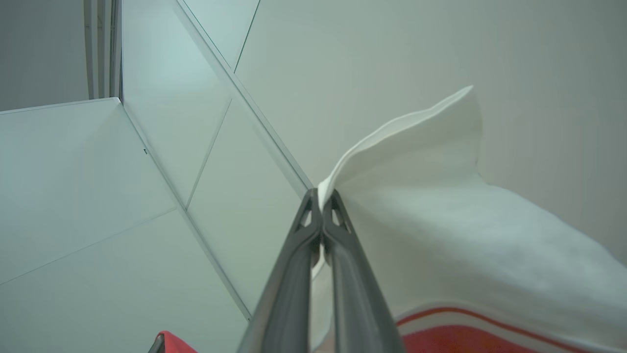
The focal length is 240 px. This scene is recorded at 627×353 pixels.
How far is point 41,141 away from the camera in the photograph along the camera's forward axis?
93.0 centimetres

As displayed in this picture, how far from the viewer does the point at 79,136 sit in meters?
0.995

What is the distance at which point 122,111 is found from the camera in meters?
1.103

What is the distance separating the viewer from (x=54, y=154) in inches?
36.91

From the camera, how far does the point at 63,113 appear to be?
996 millimetres

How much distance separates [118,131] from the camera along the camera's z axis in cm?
106.9

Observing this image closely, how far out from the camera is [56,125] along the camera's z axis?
97.0 cm

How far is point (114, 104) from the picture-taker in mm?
1097

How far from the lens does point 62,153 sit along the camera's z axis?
0.950 metres
